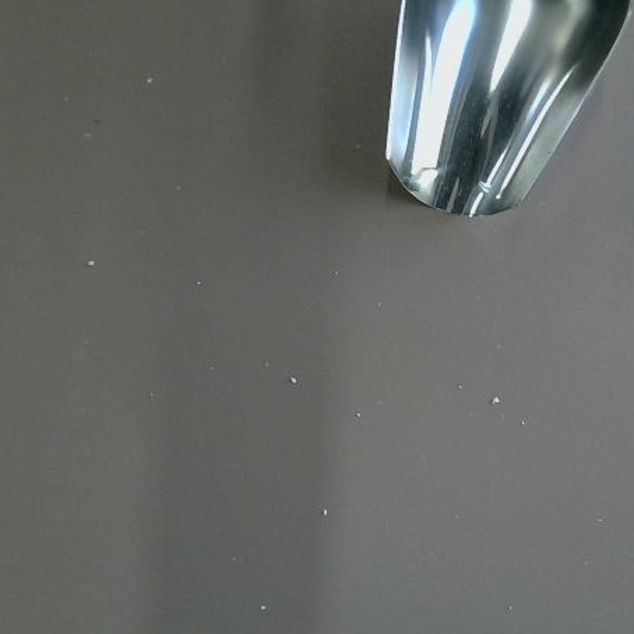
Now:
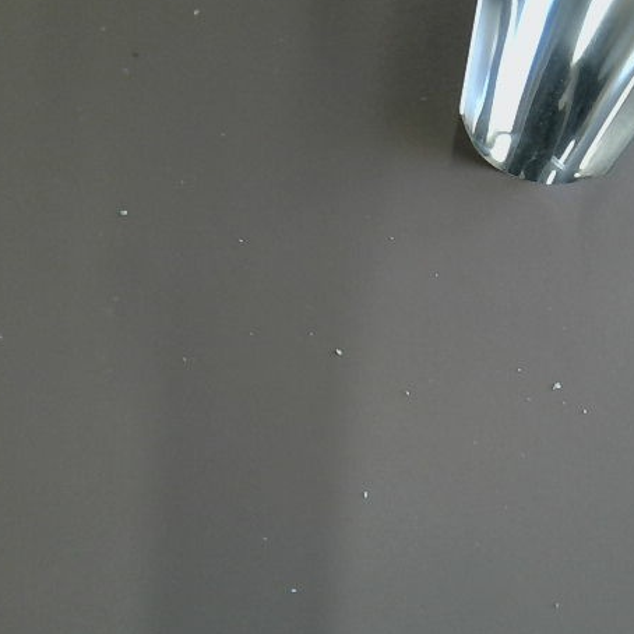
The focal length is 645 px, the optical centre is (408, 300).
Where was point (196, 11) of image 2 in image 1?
[149, 80]
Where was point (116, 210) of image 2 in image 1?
[84, 261]
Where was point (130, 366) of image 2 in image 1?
[102, 404]
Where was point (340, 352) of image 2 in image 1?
[294, 380]
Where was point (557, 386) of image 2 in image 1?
[496, 400]
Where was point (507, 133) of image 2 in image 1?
[431, 168]
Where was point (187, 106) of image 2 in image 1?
[145, 164]
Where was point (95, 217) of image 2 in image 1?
[65, 268]
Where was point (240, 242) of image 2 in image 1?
[198, 283]
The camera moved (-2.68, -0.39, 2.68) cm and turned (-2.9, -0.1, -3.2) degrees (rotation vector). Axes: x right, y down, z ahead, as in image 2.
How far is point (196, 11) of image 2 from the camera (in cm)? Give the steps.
Match in image 1: (149, 80)
Lens distortion: small
With the camera's turn undone = (149, 80) rotated by (2.9, 0.1, 3.2) degrees = (159, 29)
Disparity in x = 159 − 196 = -37 px
Pixels from centre = 159 − 408 = -249 px
Depth = (focal length × move right − pixels from centre × move ahead) / disparity = (645 × (-2.68) − (-249) × 2.68) / (-37) = (-1728.6 − (-667.32)) / (-37) = -1061.28 / (-37) = 28.7 cm
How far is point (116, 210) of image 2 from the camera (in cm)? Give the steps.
Match in image 1: (84, 261)
Lens distortion: small
With the camera's turn undone = (84, 261) rotated by (2.9, 0.1, 3.2) degrees = (87, 210)
Disparity in x = 87 − 116 = -29 px
Pixels from centre = 87 − 408 = -321 px
Depth = (focal length × move right − pixels from centre × move ahead) / disparity = (645 × (-2.68) − (-321) × 2.68) / (-29) = (-1728.6 − (-860.28)) / (-29) = -868.32 / (-29) = 29.9 cm
